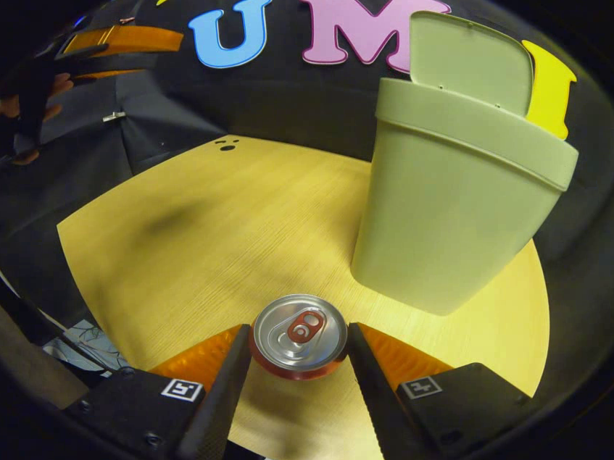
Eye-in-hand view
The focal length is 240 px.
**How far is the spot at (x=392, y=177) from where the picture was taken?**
about 196 millimetres

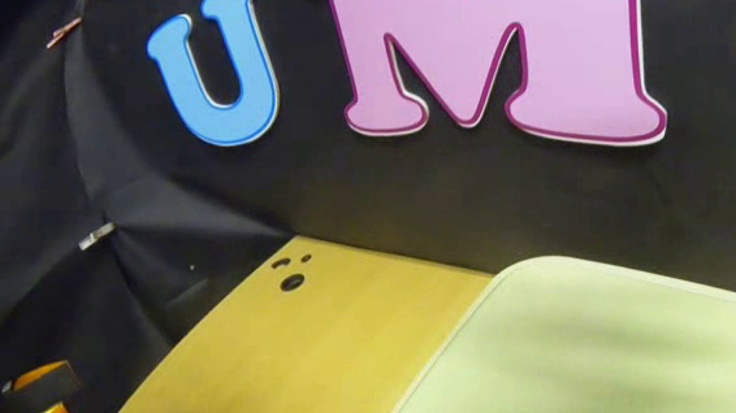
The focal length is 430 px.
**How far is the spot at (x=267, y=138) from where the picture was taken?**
about 636 millimetres

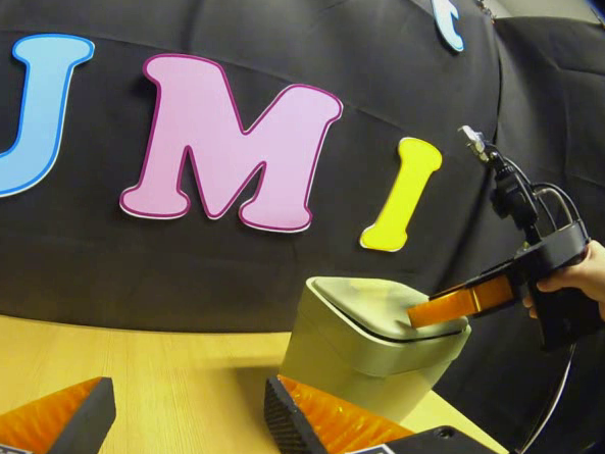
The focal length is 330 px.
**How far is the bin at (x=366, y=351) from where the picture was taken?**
about 311 millimetres

